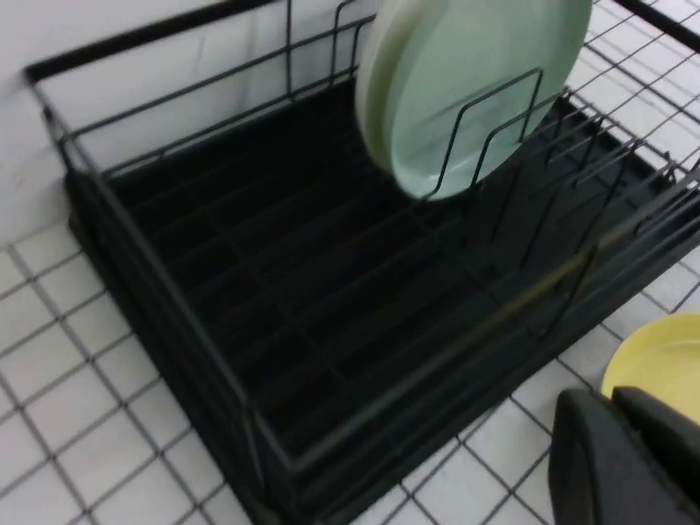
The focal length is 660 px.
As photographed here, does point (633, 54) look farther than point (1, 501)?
Yes

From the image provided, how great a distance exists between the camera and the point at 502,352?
453 mm

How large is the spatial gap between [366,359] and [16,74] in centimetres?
28.9

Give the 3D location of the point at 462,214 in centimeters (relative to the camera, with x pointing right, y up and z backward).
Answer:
(8.7, 4.3, -53.1)

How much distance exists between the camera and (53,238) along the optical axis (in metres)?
0.52

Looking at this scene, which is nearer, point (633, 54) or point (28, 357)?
point (28, 357)

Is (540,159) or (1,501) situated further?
(540,159)

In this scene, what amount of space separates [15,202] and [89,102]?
9.2 centimetres

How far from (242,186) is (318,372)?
179mm

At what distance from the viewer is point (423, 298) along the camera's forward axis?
48.1 cm

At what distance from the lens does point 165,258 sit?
19.18 inches

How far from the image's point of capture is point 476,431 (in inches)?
17.14

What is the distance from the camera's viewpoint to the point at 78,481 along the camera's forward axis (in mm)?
411

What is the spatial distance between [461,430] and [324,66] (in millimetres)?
351

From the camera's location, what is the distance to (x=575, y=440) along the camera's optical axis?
0.330 feet

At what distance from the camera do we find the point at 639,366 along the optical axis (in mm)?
449

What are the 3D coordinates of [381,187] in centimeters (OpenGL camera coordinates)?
(2.3, 6.7, -54.4)

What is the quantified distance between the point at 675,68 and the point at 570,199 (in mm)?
220

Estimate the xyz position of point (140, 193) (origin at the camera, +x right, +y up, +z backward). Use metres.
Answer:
(-0.167, 0.060, -0.525)

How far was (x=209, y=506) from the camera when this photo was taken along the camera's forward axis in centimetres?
40.0

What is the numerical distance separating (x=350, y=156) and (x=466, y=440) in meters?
0.26
